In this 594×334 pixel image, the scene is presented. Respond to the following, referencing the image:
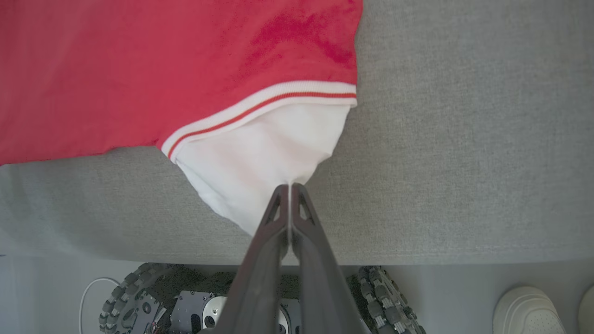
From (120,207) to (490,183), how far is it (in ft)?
1.035

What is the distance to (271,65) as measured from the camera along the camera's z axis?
161 mm

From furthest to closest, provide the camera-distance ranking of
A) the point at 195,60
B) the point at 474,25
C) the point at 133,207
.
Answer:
the point at 133,207 > the point at 195,60 > the point at 474,25

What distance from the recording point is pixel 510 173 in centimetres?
15.4

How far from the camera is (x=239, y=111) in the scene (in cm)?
15.1

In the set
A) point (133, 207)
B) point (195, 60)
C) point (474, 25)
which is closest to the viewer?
point (474, 25)

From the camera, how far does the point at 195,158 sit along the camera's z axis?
162 mm

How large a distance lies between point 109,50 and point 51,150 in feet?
0.390

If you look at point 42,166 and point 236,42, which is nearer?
point 236,42

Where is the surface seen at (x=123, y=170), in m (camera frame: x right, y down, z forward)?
(-0.165, -0.013, 0.212)

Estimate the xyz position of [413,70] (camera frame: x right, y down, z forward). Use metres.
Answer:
(0.080, -0.079, 0.157)

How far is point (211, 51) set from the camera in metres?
0.174

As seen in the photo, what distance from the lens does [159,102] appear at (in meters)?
0.190

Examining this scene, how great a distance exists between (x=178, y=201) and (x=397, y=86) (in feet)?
0.662

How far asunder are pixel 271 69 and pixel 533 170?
0.193 m

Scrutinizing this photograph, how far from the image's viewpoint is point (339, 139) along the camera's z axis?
0.564ft

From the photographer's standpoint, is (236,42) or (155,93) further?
(155,93)

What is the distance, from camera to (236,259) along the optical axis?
20.7 centimetres

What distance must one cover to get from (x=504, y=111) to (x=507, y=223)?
80mm

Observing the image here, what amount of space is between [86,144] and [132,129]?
0.175 ft

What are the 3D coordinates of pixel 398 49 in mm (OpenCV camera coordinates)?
(70, -94, 158)

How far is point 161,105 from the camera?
7.45 inches

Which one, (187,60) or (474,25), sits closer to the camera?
(474,25)
